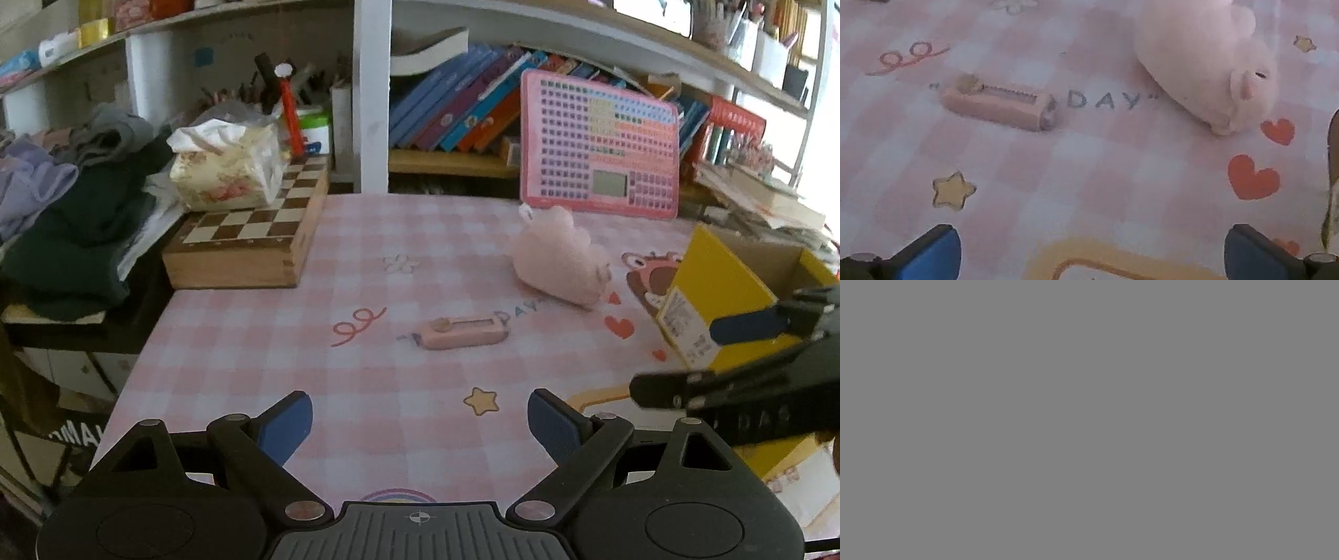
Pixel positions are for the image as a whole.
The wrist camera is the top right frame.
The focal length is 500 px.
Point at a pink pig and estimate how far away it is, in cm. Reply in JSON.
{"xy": [1206, 63], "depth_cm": 29.2}
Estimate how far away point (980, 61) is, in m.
0.36
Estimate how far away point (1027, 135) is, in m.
0.31
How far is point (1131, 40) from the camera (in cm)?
38.0
